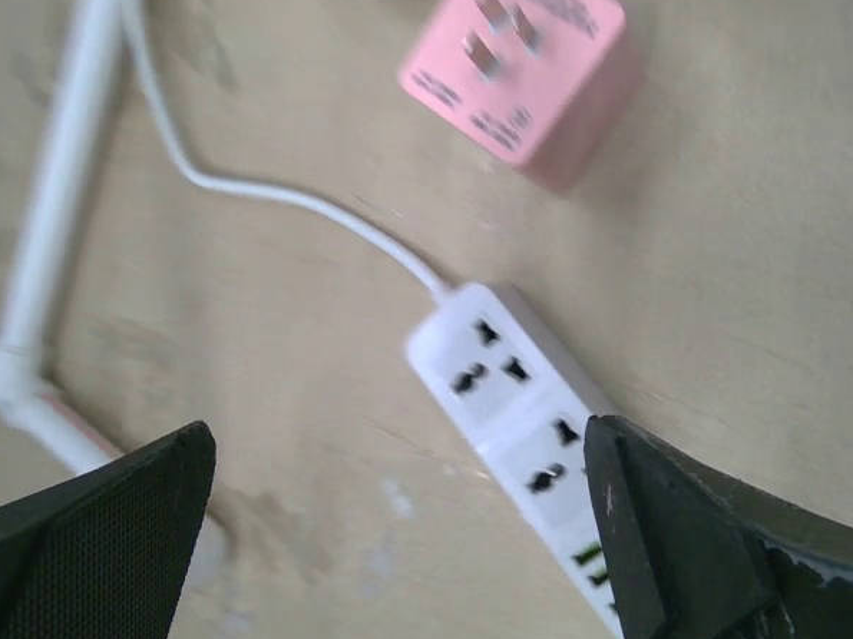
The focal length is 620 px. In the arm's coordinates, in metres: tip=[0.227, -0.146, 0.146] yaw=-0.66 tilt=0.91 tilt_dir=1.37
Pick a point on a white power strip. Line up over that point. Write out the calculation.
White power strip: at (513, 388)
Where the gripper would land: (548, 381)
Offset right in the image ≈ -0.013 m
Offset up in the image ≈ -0.004 m
Image right, in the arm's axes = (cos(yaw), sin(yaw)) = (cos(-0.66), sin(-0.66)) = (0.790, -0.613)
Image up, in the arm's axes = (-sin(yaw), cos(yaw)) = (0.613, 0.790)
Move = offset right * image right + offset up * image up = -0.013 * (0.790, -0.613) + (-0.004) * (0.613, 0.790) = (-0.013, 0.005) m
New position = tip + move = (0.227, -0.146) + (-0.013, 0.005) = (0.214, -0.141) m
Length of the move = sqrt((-0.013)^2 + 0.005^2) = 0.014 m
Lined up before moving (within 0.02 m)? 0.014 < 0.02, so yes
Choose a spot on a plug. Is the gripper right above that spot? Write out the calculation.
Plug: at (522, 62)
Where the gripper would land: (548, 381)
Offset right in the image ≈ 0.001 m
Offset up in the image ≈ 0.110 m
Image right, in the arm's axes = (cos(yaw), sin(yaw)) = (cos(-0.66), sin(-0.66)) = (0.790, -0.613)
Image up, in the arm's axes = (-sin(yaw), cos(yaw)) = (0.613, 0.790)
Move = offset right * image right + offset up * image up = 0.001 * (0.790, -0.613) + 0.110 * (0.613, 0.790) = (0.068, 0.086) m
New position = tip + move = (0.227, -0.146) + (0.068, 0.086) = (0.295, -0.060) m
Length of the move = sqrt(0.068^2 + 0.086^2) = 0.110 m
Lined up (within 0.02 m)? 0.110 >= 0.02, so no
